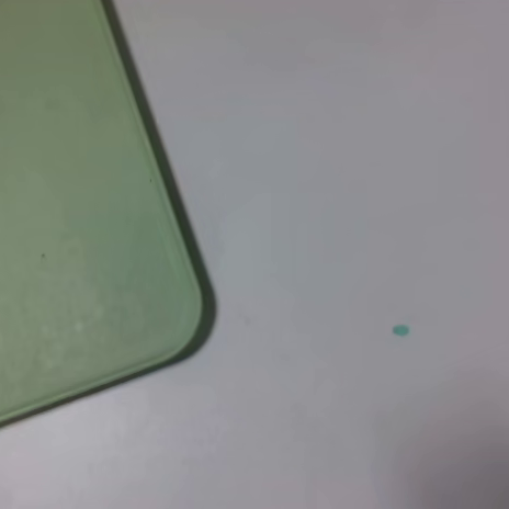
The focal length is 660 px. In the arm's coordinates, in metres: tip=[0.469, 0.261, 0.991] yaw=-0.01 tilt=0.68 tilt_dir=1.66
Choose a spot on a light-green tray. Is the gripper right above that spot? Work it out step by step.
Light-green tray: at (8, 202)
Spot straight below the gripper: (276, 430)
Gap right in the picture ≈ -0.159 m
Gap up in the picture ≈ 0.135 m
Picture right, in the arm's axes = (cos(yaw), sin(yaw)) = (cos(-0.01), sin(-0.01)) = (1.000, -0.010)
Picture up, in the arm's axes = (-sin(yaw), cos(yaw)) = (0.010, 1.000)
Move = gap right × picture right + gap up × picture up = -0.159 × (1.000, -0.010) + 0.135 × (0.010, 1.000) = (-0.158, 0.137) m
Target = tip + move = (0.469, 0.261) + (-0.158, 0.137) = (0.311, 0.398) m
Length of the move = √((-0.158)² + 0.137²) = 0.209 m
Lined up (within 0.02 m)? 0.209 ≥ 0.02, so no
